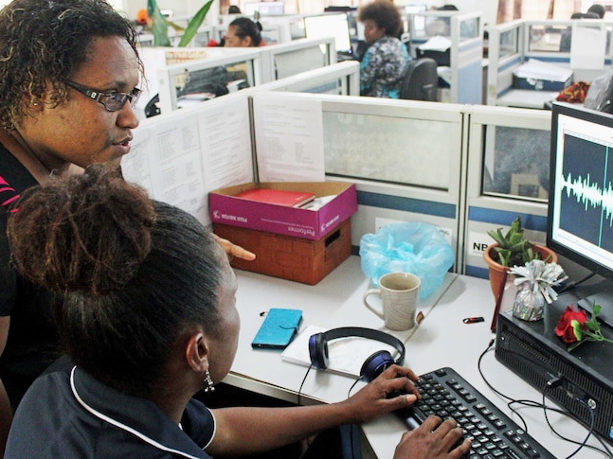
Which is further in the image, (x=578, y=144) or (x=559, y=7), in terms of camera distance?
(x=559, y=7)

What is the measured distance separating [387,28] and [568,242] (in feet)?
11.5

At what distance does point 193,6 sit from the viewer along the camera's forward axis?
842 centimetres

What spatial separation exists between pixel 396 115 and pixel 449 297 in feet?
1.50

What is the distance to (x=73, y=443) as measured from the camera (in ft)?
2.33

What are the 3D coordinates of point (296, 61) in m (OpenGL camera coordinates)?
(-0.04, 0.72, -2.69)

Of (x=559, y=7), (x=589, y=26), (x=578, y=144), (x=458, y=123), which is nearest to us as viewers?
(x=578, y=144)

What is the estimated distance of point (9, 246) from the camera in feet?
2.84

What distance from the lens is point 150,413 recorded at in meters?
0.75

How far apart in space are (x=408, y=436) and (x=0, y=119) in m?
0.78

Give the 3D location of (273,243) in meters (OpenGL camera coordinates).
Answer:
(-0.08, -0.04, -1.57)

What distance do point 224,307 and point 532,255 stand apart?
0.81m

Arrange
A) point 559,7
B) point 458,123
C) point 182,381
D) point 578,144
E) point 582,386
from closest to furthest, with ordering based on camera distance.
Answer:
point 182,381
point 582,386
point 578,144
point 458,123
point 559,7

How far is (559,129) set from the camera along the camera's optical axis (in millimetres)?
1233

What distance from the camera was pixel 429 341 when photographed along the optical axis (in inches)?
50.7

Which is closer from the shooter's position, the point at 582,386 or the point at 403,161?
the point at 582,386

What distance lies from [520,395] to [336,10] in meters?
5.79

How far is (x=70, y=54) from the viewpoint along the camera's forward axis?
36.4 inches

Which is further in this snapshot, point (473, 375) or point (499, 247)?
point (499, 247)

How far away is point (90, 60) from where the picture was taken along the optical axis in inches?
37.0

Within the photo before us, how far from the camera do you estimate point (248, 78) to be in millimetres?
2472

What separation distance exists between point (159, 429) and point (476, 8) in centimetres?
743

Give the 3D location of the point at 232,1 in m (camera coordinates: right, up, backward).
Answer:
(-0.94, 2.92, -8.09)
